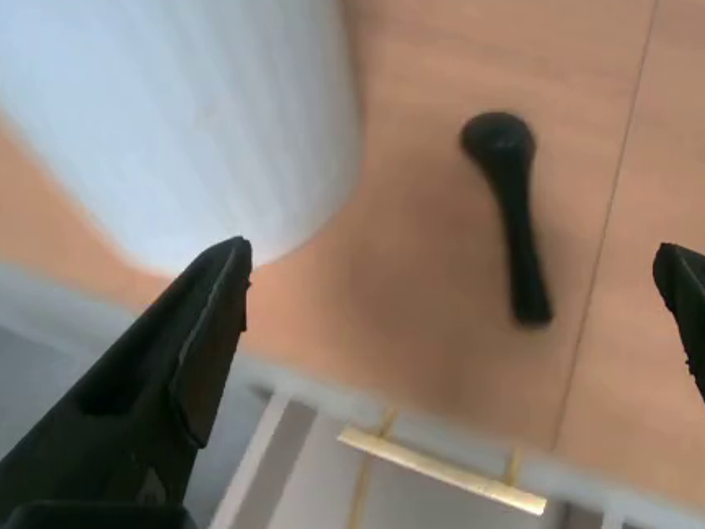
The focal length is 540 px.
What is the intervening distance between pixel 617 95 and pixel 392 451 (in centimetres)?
30.1

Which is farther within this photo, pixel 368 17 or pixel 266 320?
pixel 368 17

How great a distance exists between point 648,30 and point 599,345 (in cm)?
28.6

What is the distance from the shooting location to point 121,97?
0.185 m

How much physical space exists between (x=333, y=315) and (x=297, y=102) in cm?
11.1

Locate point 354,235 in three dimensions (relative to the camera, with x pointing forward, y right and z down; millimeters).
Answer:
(314, 3, -17)

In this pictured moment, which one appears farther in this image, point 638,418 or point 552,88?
point 552,88

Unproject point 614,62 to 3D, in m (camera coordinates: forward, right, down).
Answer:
(0.380, 0.198, -0.153)

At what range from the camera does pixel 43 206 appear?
0.344m

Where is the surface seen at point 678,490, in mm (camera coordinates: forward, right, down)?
(231, 153, 107)

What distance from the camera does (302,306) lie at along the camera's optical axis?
0.293m

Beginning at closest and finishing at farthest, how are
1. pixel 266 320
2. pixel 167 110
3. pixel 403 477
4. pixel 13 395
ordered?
pixel 167 110 < pixel 266 320 < pixel 403 477 < pixel 13 395

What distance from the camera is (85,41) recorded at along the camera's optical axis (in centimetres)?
16.7

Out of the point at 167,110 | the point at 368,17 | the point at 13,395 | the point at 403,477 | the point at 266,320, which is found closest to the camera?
the point at 167,110

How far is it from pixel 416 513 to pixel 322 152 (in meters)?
0.471

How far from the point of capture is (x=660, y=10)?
411 millimetres

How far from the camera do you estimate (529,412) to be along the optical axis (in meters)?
0.253

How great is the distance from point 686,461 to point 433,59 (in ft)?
1.000

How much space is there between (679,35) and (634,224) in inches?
8.02

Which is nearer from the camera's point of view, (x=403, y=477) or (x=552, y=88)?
(x=552, y=88)

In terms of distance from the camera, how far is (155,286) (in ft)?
1.035

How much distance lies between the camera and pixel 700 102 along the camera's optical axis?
1.158 ft

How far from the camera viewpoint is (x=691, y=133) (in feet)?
1.109
